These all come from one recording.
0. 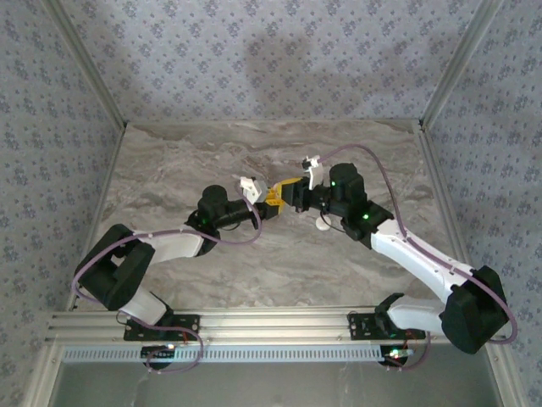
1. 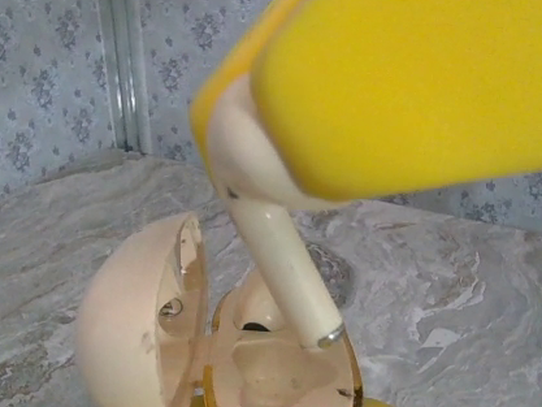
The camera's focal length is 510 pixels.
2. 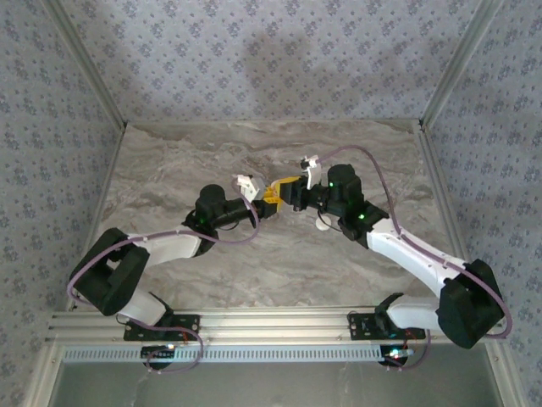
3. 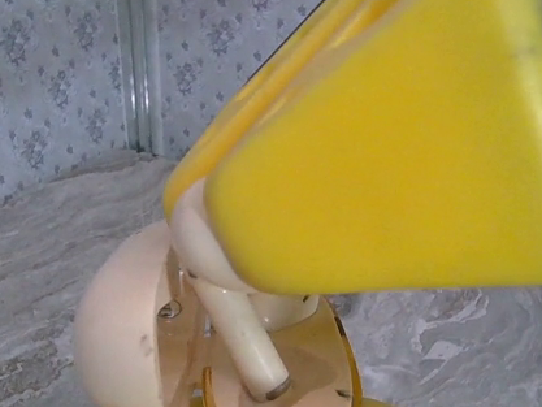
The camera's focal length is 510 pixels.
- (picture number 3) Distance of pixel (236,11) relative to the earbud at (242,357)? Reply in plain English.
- 69.7 cm or so.
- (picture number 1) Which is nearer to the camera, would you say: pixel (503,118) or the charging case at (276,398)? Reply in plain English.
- Pixel (503,118), it seems.
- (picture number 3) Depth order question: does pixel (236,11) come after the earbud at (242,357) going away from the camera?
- yes
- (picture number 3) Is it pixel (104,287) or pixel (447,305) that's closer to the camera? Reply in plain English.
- The closer one is pixel (104,287).
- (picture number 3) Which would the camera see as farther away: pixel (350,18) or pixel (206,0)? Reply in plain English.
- Pixel (206,0), by depth.
